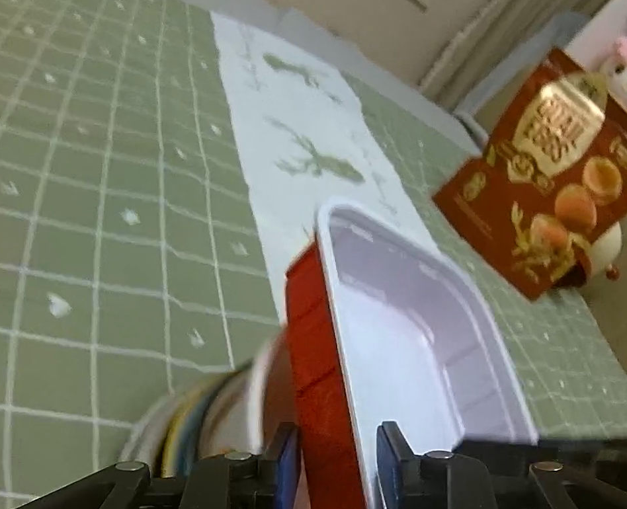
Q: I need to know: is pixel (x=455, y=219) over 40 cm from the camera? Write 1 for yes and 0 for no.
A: 1
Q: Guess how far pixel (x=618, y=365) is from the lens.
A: 87.7 cm
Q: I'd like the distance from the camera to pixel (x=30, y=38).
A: 46.5 cm
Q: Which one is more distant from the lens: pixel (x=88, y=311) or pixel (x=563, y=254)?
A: pixel (x=563, y=254)
